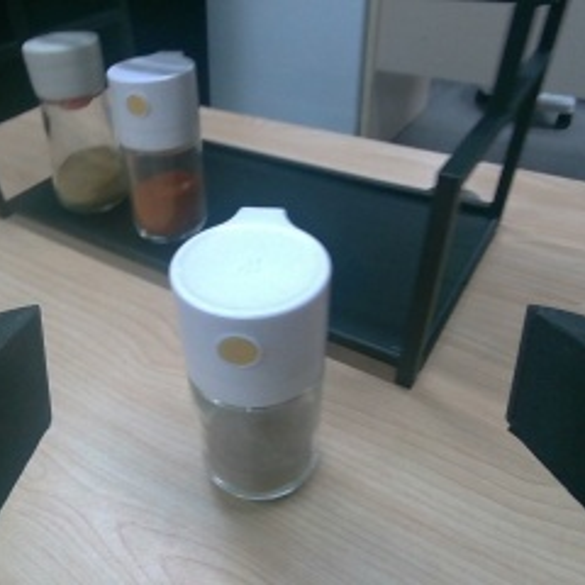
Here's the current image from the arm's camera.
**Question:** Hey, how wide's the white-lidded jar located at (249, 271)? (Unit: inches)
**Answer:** Approximately 2.1in.

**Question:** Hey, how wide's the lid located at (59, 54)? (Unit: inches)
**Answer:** Approximately 2.3in.

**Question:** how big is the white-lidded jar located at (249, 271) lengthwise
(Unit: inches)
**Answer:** Approximately 5.4in.

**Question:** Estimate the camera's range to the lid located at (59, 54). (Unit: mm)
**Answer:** Approximately 389mm.

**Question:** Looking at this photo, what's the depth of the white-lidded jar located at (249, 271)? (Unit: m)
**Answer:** Approximately 0.196m.

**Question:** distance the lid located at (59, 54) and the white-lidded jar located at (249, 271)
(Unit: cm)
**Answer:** Approximately 28.9cm.

